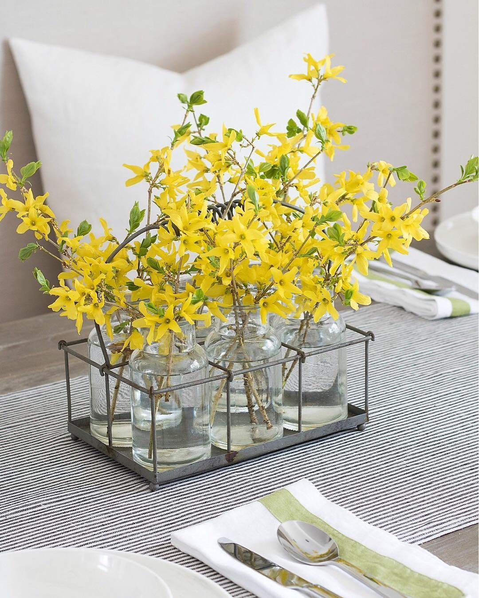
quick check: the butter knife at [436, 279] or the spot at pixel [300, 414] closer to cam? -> Should be the spot at pixel [300, 414].
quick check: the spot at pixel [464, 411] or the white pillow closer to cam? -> Should be the spot at pixel [464, 411].
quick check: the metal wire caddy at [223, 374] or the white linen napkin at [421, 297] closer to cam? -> Should be the metal wire caddy.
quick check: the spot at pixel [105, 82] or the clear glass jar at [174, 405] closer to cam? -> Should be the clear glass jar at [174, 405].
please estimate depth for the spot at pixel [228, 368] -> That's 1.15 metres.
